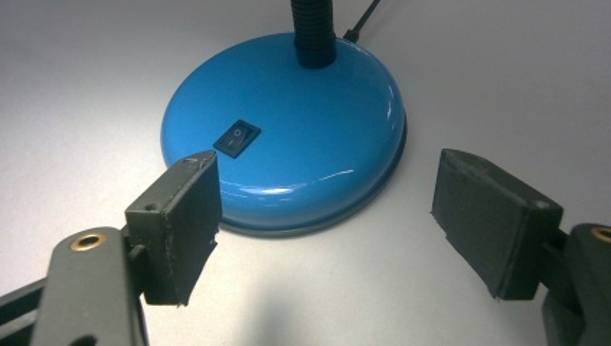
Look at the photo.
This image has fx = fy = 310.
Camera distance of the small black rocker switch?
a) 6 inches b) 11 inches
a
